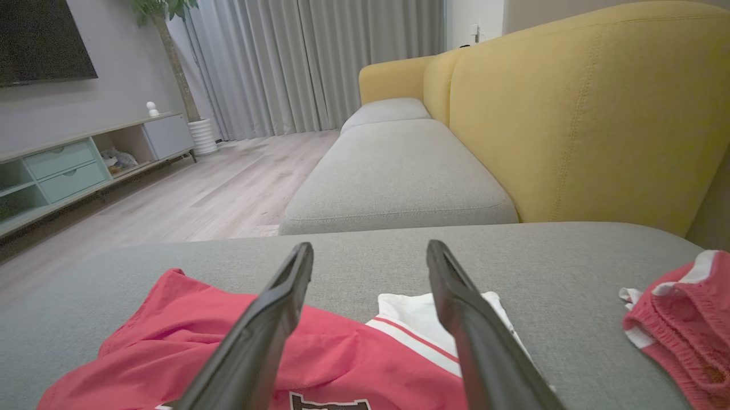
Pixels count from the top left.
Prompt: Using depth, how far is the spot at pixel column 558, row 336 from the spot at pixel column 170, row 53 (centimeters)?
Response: About 374.9 cm apart.

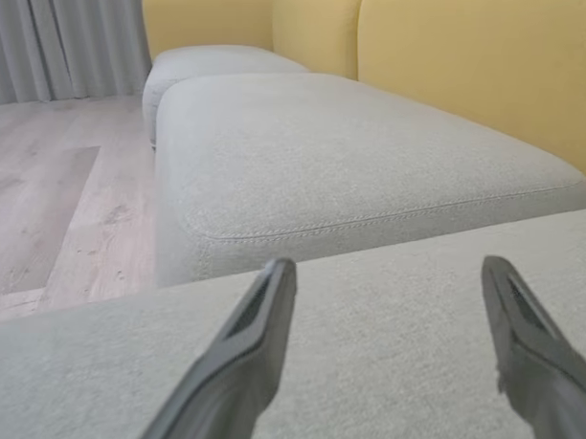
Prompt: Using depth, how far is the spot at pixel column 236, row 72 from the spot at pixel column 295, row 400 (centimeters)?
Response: About 159.1 cm apart.

